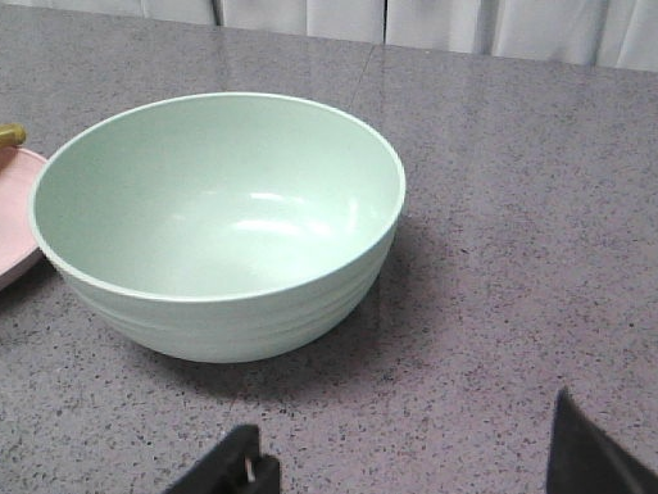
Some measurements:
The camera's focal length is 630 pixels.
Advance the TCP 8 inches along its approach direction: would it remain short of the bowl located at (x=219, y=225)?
yes
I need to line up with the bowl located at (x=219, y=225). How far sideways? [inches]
5 left
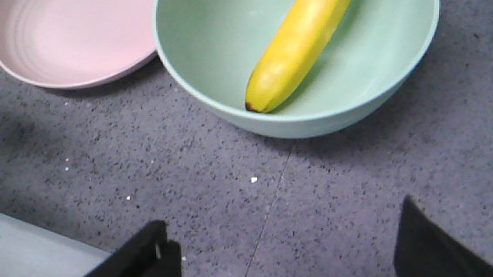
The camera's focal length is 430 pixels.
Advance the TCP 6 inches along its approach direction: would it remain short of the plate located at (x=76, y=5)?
yes
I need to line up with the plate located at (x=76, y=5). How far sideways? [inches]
8 left
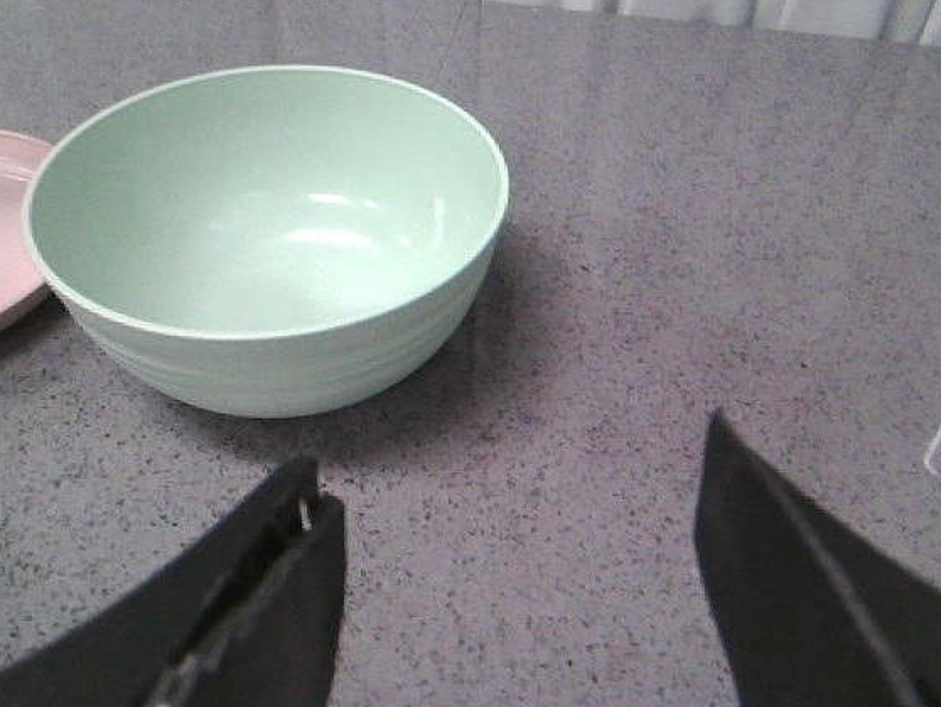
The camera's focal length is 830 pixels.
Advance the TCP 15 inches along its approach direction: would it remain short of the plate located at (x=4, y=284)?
no
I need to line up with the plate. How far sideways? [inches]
10 left
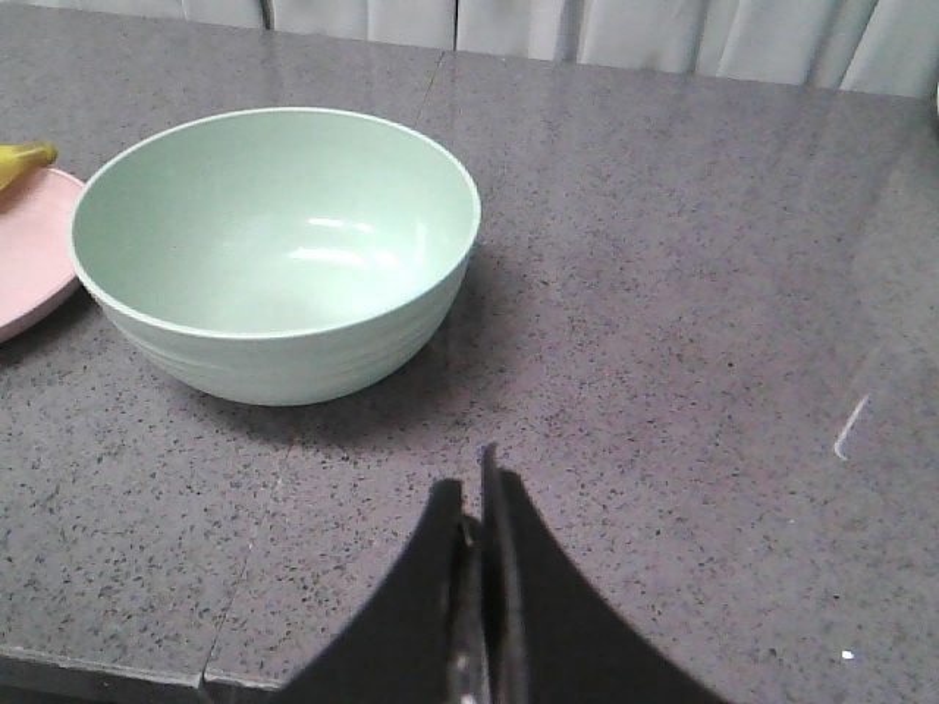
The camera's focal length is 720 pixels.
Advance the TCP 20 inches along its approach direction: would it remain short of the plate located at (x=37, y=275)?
no
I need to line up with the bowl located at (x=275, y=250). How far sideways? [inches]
5 left
